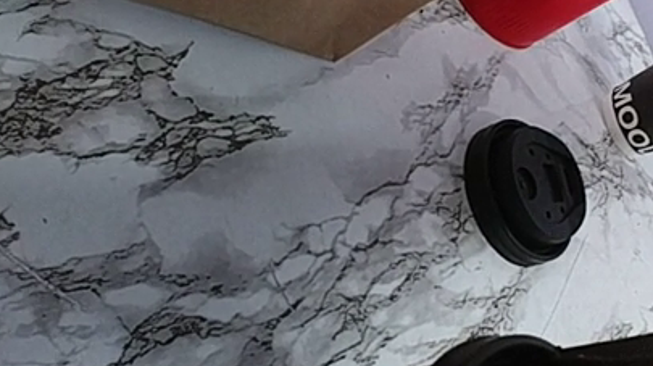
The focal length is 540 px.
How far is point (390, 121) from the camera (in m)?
0.279
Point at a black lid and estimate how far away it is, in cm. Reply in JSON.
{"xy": [523, 178], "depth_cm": 30.3}
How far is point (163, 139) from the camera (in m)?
0.202
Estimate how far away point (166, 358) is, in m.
0.181
